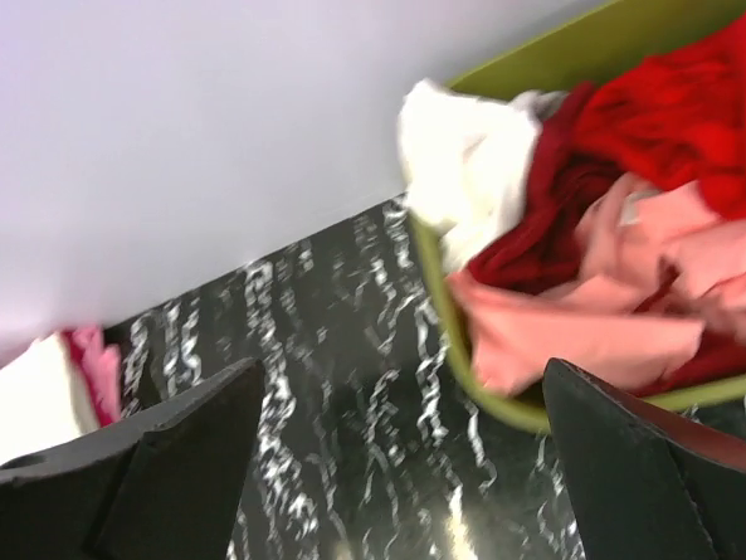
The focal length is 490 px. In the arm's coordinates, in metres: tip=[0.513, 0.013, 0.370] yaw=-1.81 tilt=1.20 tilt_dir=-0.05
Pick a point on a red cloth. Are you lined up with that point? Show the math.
Red cloth: pixel (708, 112)
Where the gripper would land if lowered straight down: (533, 410)
Gap right in the picture ≈ 0.121 m
Gap up in the picture ≈ 0.166 m
Picture right, in the arm's axes = (cos(yaw), sin(yaw)) = (cos(-1.81), sin(-1.81)) = (-0.237, -0.972)
Picture up, in the arm's axes = (-sin(yaw), cos(yaw)) = (0.972, -0.237)
Move = gap right × picture right + gap up × picture up = 0.121 × (-0.237, -0.972) + 0.166 × (0.972, -0.237) = (0.133, -0.157) m
Goal = tip + move = (0.513, 0.013) + (0.133, -0.157) = (0.646, -0.144) m
Length of the move = √(0.133² + (-0.157)²) = 0.206 m
Lined up (within 0.02 m)? 0.206 ≥ 0.02, so no
